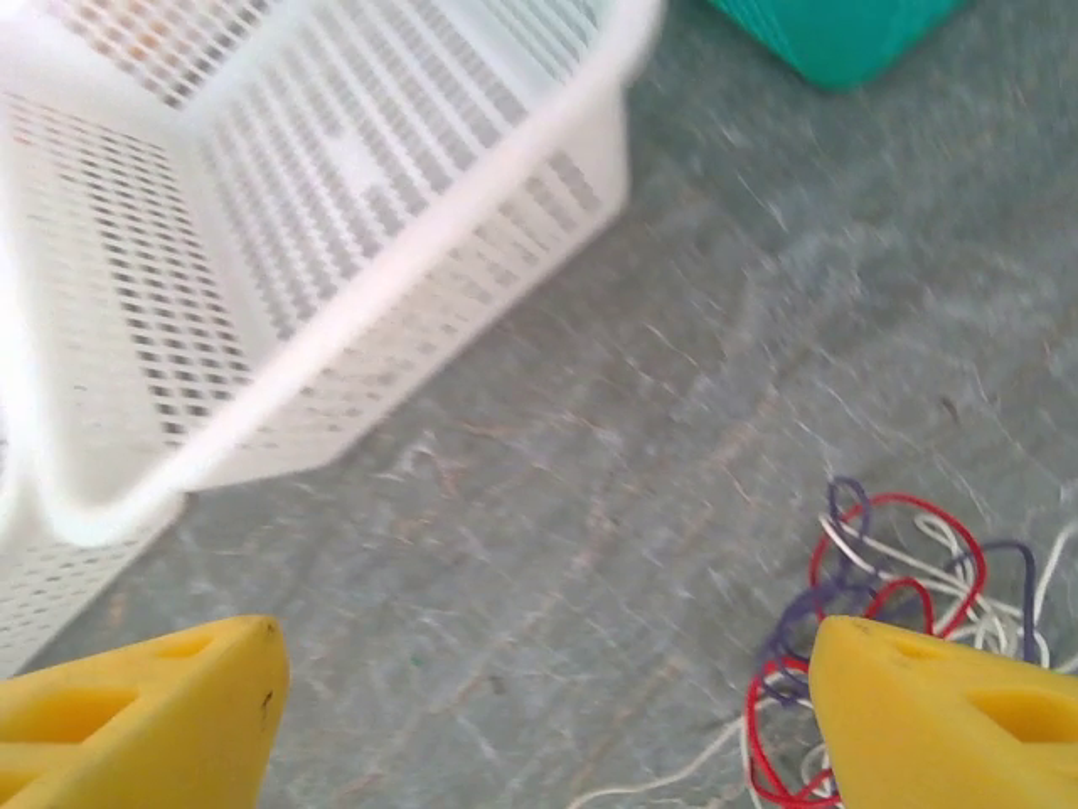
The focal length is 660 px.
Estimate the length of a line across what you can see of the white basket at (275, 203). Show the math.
Physical span ≈ 22.5 cm
Edge pixels: (14, 273), (548, 273)
Apparent span = 548 − 14 = 534 px
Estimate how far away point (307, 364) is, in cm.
18.7
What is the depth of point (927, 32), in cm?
23.5
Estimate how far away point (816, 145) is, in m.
0.24
